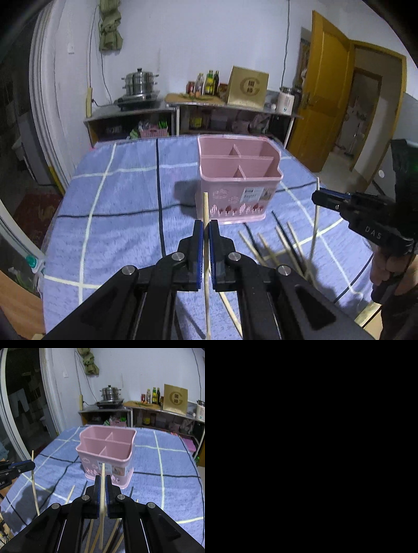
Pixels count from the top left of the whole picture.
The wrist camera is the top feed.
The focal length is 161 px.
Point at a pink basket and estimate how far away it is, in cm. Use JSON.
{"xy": [239, 183], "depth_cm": 25.0}
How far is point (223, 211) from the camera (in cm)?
29.3
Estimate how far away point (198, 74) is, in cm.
127.2
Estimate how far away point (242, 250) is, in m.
0.263
